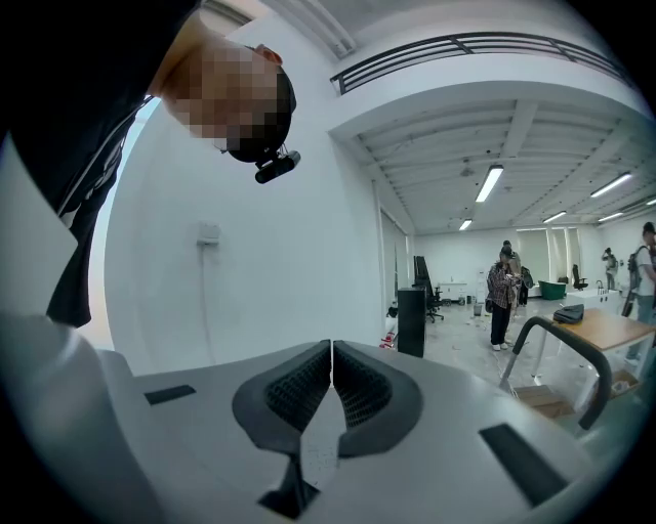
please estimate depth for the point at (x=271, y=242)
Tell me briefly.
It's 72.1cm away.

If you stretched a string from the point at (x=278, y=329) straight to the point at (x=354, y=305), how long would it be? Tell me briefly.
Just about 81.3cm.

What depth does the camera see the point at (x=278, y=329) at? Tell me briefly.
Roughly 72.1cm from the viewpoint.

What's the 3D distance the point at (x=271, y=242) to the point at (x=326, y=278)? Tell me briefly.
They're about 48.1cm apart.

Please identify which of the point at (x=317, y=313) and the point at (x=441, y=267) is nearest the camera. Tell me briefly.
The point at (x=317, y=313) is closer.

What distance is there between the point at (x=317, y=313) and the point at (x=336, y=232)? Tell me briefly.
It comes to 62.9cm.

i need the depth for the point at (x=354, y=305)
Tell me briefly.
The depth is 138.0cm.

